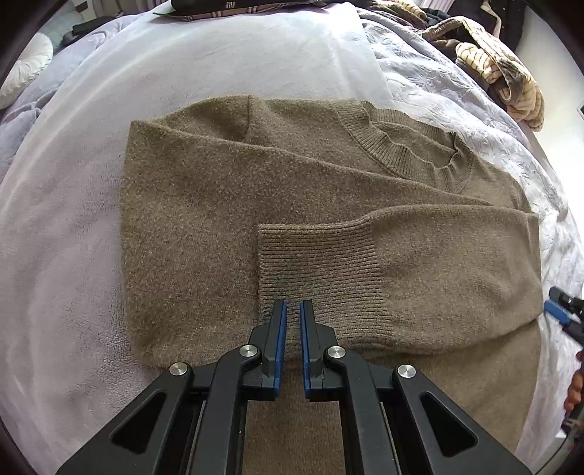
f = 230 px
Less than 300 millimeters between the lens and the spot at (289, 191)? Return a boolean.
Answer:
true
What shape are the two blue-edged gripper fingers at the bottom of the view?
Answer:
They are long, thin and straight, like narrow upright bars.
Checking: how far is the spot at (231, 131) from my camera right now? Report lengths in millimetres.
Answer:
143
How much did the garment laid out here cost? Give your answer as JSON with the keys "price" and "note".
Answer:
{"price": null, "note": "The price can't be told from the photo."}
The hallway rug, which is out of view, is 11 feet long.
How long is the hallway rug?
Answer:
11 feet long
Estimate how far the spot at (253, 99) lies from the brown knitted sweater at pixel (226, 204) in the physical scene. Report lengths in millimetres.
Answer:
92
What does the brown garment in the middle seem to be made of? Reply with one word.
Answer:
Knit
